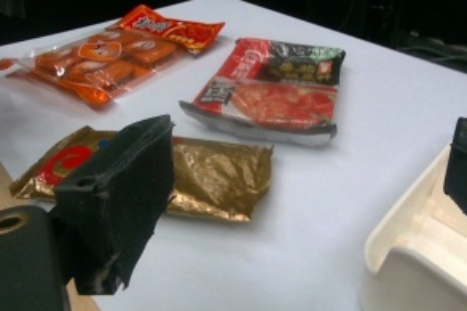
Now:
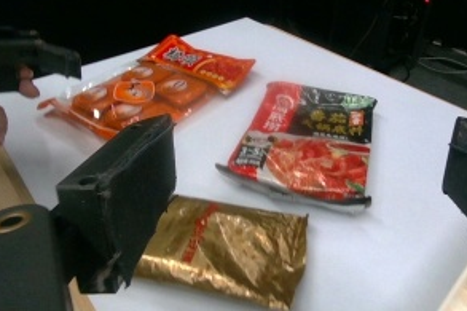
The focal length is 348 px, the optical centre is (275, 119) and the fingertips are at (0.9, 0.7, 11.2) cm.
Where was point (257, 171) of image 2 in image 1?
[221, 107]
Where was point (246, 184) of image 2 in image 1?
[210, 120]
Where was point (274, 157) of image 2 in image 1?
[240, 94]
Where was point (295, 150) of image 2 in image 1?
[261, 89]
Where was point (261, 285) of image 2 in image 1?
[223, 202]
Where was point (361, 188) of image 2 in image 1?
[326, 119]
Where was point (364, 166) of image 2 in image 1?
[330, 103]
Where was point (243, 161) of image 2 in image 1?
[207, 99]
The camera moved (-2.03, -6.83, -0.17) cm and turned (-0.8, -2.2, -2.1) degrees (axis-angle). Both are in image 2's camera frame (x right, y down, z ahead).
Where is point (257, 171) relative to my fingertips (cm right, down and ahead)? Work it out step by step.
Same point in image 1: (221, 107)
Lens distortion: small
Corrected for the turn = (221, 107) rotated by (0.8, 2.2, 2.1) degrees = (235, 100)
Shift in y = 100 - 171 = -71 px
Pixels from centre = 100 - 119 = -19 px
Depth = (focal length * move down - pixels from centre * move ahead) / shift = (348 * (-6.83) - (-19) * (-0.17)) / (-71) = (-2376.84 - 3.23) / (-71) = -2380.07 / (-71) = 33.5 cm
Right of the camera = (x - centre x) * depth / focal length = (257 - 275) * 33.5 / 348 = -1.7 cm
Down from the camera = (y - centre y) * depth / focal length = (171 - 119) * 33.5 / 348 = 5.0 cm
From the fingertips = (right, down, depth) - fingertips = (-1.7, 5.0, 33.5) - (0.9, 0.7, 11.2) = (-2.6, 4.3, 22.3) cm
Would closing now pinch that exact spot? no
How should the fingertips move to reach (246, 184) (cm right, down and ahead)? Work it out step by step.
Same point in image 1: (210, 120)
Lens distortion: small
Corrected for the turn = (210, 120) rotated by (0.8, 2.2, 2.1) degrees = (224, 113)
Shift in y = 113 - 184 = -71 px
Pixels from centre = 113 - 119 = -6 px
Depth = (focal length * move down - pixels from centre * move ahead) / shift = (348 * (-6.83) - (-6) * (-0.17)) / (-71) = (-2376.84 - 1.02) / (-71) = -2377.86 / (-71) = 33.5 cm
Right of the camera = (x - centre x) * depth / focal length = (246 - 275) * 33.5 / 348 = -2.8 cm
Down from the camera = (y - centre y) * depth / focal length = (184 - 119) * 33.5 / 348 = 6.3 cm
From the fingertips = (right, down, depth) - fingertips = (-2.8, 6.3, 33.5) - (0.9, 0.7, 11.2) = (-3.7, 5.6, 22.3) cm
Would closing now pinch that exact spot? no
